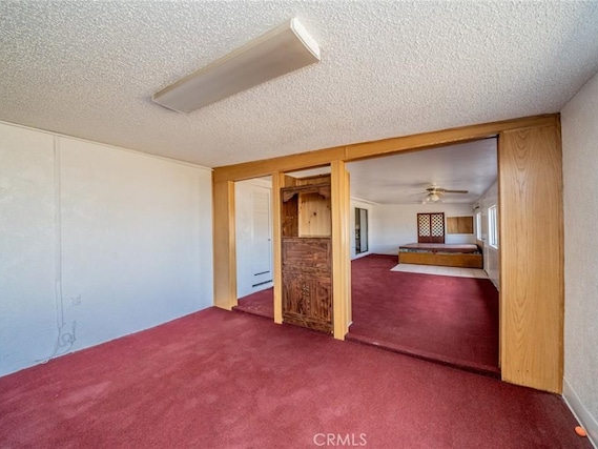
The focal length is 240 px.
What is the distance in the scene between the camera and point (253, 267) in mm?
4706

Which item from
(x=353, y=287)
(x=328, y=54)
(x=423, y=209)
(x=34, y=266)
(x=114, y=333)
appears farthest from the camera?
(x=423, y=209)

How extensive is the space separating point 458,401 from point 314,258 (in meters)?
1.84

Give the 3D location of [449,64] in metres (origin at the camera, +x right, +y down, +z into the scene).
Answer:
(0.85, -0.90, 1.29)

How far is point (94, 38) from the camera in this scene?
1.18 m

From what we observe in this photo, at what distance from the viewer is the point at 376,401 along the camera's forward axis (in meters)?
1.73

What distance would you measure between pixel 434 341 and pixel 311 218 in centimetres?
213

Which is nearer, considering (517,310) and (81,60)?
(81,60)

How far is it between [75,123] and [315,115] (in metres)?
2.15

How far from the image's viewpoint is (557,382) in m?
1.74

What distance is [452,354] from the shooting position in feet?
7.40

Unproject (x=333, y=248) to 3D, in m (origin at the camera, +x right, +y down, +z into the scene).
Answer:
(0.42, 0.29, 2.81)

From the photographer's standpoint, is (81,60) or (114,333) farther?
(114,333)

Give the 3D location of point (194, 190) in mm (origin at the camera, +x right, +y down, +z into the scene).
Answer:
(-1590, -519, 3737)

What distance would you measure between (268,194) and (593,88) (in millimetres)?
4448

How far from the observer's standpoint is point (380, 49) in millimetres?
1200

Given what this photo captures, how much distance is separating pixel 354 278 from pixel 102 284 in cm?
477

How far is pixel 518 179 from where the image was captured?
1890mm

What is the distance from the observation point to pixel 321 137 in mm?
2456

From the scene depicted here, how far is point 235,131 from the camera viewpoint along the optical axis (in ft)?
7.66

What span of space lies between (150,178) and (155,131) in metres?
1.03

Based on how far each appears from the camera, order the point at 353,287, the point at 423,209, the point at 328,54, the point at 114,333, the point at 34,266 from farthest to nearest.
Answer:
the point at 423,209
the point at 353,287
the point at 114,333
the point at 34,266
the point at 328,54

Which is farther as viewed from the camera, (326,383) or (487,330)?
(487,330)
